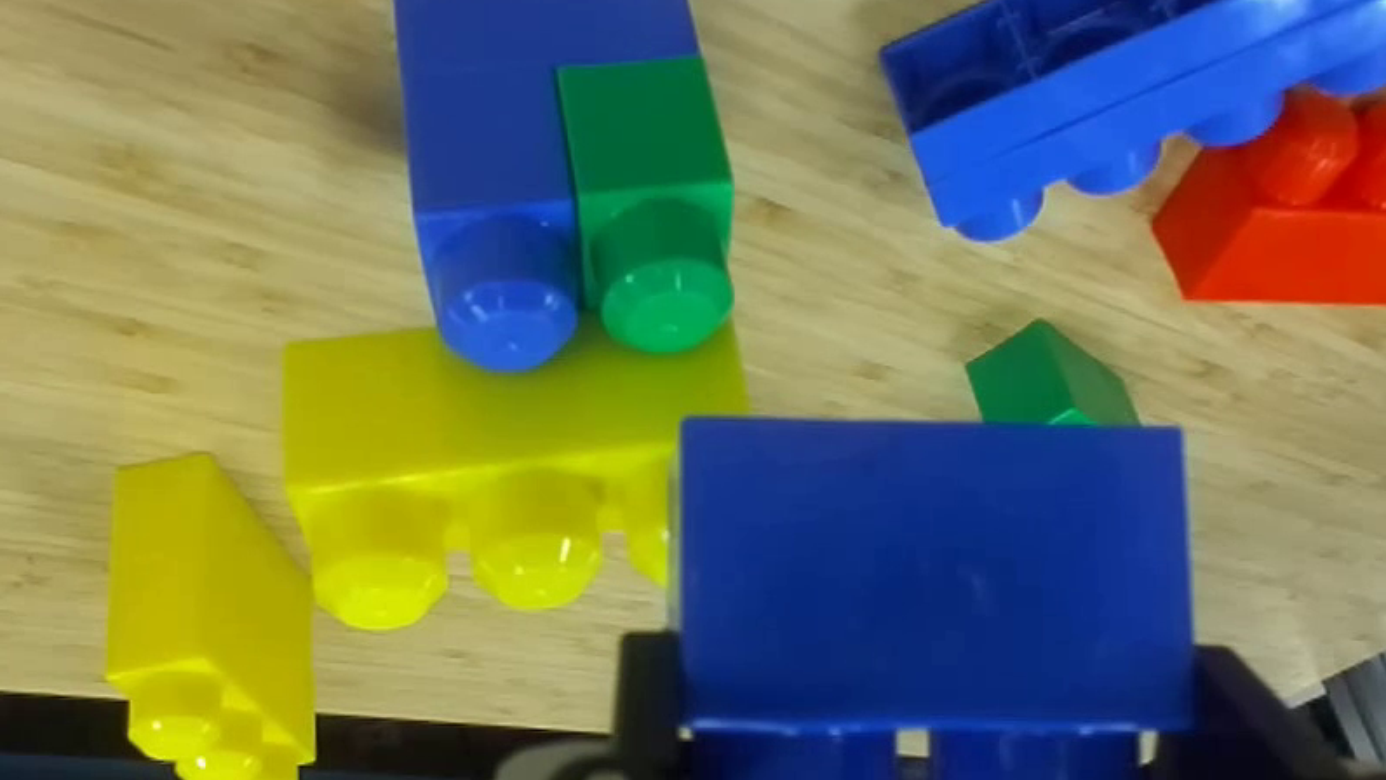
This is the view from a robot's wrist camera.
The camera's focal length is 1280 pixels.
Operator: If you nudge a selection box from the green brick at (648, 161) to the solid blue block at (927, 566) on this image using arrow keys, do you press right or left?
Robot: Right.
Operator: Seen from the camera, does reaching the green brick at (648, 161) from its right put the hand between the solid blue block at (927, 566) and the green brick at (648, 161)?
Robot: Yes.
